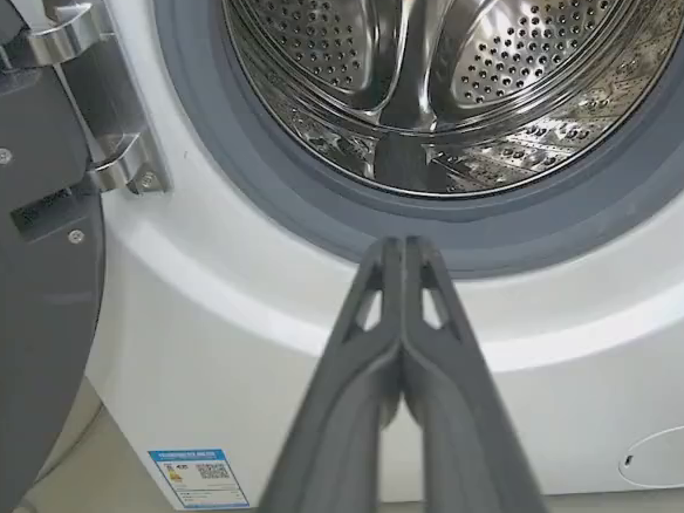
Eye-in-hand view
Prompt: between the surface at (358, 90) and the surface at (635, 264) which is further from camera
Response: surface at (358, 90)

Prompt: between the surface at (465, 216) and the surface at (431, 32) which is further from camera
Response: surface at (431, 32)

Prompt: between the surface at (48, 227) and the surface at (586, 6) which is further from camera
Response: surface at (586, 6)

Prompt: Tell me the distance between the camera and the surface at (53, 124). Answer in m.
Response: 0.294

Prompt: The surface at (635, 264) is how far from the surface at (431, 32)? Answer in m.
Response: 0.404

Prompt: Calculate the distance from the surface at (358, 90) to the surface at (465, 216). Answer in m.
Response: 0.342

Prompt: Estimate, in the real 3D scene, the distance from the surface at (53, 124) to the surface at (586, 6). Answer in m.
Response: 0.589

